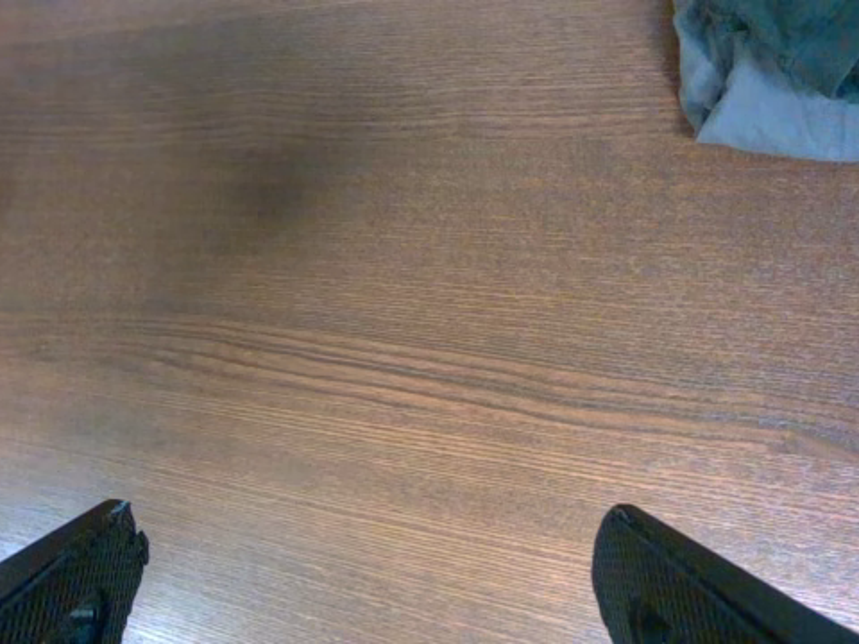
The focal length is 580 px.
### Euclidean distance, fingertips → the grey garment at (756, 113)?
Around 31.2 cm

